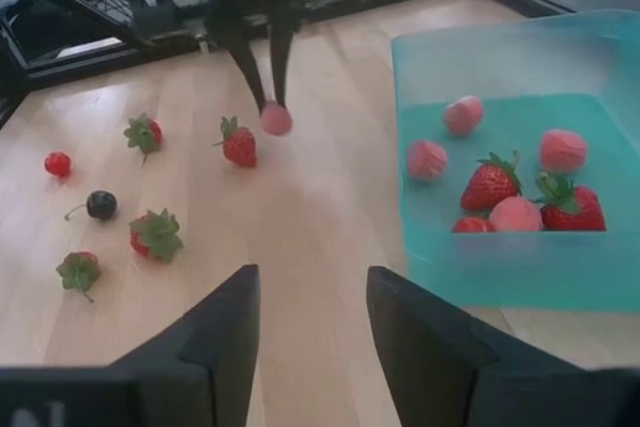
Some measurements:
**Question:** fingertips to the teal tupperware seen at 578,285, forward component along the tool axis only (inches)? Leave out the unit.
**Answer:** 3.3

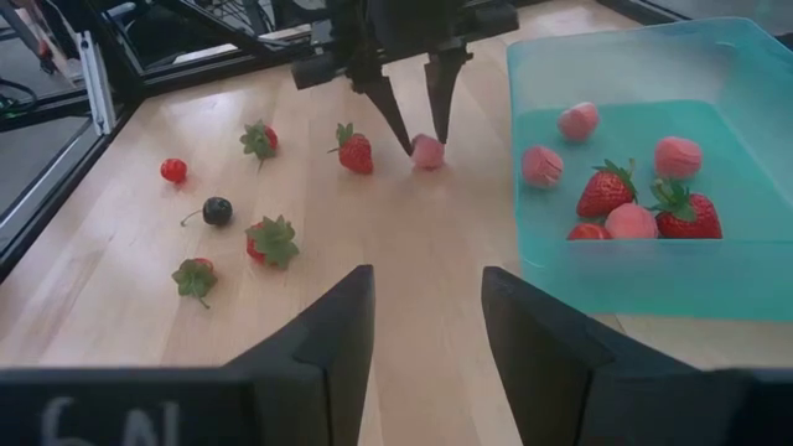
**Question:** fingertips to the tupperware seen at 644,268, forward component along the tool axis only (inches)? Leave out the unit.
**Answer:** 3.2

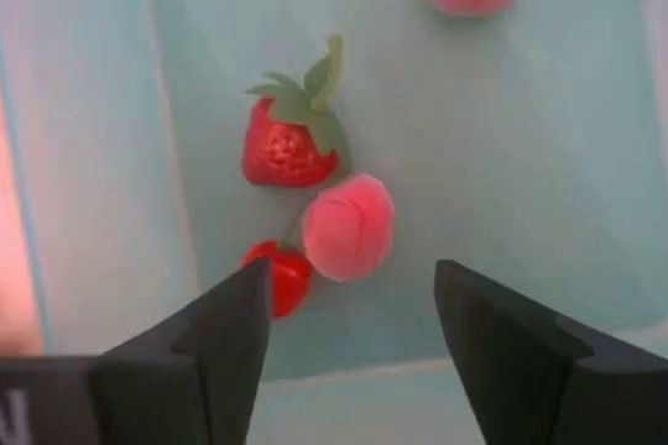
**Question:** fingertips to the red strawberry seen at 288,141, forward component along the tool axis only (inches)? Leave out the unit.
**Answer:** 1.0

